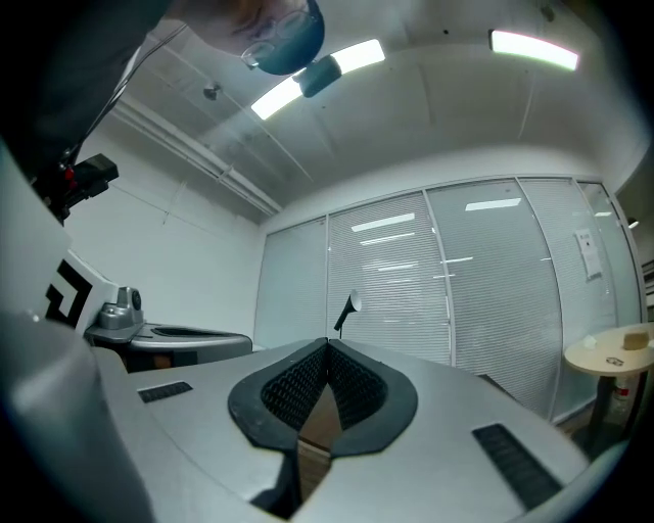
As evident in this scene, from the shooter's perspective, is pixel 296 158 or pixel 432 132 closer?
pixel 432 132

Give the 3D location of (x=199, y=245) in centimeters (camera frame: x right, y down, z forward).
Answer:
(-144.4, -17.5, 143.9)

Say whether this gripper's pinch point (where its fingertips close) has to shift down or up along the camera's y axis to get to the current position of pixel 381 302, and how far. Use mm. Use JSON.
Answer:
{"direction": "down", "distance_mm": 283}

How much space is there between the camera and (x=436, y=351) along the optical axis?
0.89 m

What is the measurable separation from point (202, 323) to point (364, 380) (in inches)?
75.19

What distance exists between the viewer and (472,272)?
2.978 feet

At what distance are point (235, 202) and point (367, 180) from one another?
178.2 centimetres

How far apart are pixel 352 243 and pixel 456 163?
4.524 ft

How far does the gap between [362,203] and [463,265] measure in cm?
106.4

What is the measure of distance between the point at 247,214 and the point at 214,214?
1.656 ft

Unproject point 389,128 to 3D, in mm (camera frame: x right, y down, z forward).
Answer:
(820, -1780, 1604)

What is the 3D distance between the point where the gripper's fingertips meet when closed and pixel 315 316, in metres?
1.39

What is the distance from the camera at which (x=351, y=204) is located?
1.55 m

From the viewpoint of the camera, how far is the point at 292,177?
2.21m

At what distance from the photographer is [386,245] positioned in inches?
51.05

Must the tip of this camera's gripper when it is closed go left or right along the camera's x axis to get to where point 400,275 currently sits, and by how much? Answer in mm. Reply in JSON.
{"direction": "right", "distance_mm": 586}

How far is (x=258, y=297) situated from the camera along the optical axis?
1831 millimetres

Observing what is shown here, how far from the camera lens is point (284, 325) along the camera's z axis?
1.54 metres

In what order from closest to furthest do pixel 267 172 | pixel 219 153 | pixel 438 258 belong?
pixel 438 258, pixel 219 153, pixel 267 172

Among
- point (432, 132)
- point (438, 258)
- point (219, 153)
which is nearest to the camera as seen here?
point (438, 258)

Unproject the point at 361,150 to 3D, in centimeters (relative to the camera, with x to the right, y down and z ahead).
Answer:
(43.0, -145.0, 174.9)

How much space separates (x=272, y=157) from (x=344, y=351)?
102.28 inches

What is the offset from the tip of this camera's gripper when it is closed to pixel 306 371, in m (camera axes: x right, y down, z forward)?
(-0.007, 0.014, -0.025)

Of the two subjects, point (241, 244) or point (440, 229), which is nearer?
point (440, 229)

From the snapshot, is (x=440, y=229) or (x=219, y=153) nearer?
(x=440, y=229)

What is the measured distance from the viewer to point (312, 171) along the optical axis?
2.04 m

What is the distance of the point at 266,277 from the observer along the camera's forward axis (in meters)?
1.86
